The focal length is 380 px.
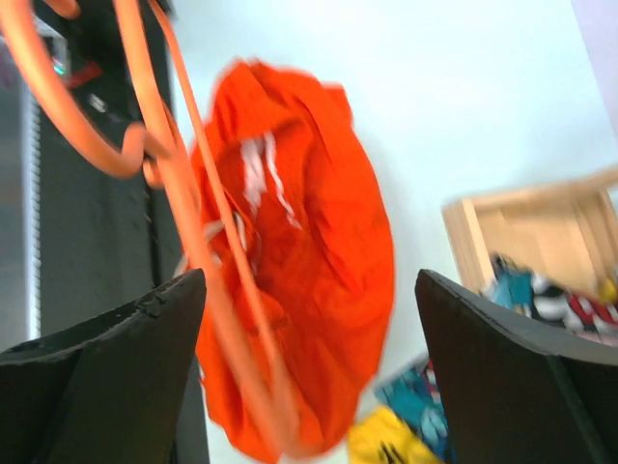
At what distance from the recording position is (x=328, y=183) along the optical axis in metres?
0.46

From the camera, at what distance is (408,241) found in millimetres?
512

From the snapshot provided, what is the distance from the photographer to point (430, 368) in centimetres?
47.2

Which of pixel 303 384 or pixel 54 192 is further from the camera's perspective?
pixel 54 192

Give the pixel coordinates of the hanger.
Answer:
[183,203]

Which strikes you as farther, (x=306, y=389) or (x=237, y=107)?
(x=237, y=107)

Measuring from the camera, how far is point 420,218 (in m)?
0.52

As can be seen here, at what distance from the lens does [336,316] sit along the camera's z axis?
16.80 inches

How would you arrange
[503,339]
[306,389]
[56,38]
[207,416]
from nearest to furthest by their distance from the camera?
[503,339]
[306,389]
[207,416]
[56,38]

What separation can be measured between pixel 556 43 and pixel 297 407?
72.5 centimetres

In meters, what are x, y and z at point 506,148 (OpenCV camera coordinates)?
(0.298, -0.133, 0.579)

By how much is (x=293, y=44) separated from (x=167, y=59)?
17.5cm

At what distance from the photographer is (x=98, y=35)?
0.43 meters

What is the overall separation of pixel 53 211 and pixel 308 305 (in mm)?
312

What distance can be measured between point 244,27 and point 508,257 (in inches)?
19.53

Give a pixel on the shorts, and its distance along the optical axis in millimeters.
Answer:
(319, 271), 448 millimeters

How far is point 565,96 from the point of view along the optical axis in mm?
627

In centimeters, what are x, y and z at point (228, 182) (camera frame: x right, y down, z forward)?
(-9.8, -6.0, 43.7)

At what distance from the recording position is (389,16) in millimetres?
588
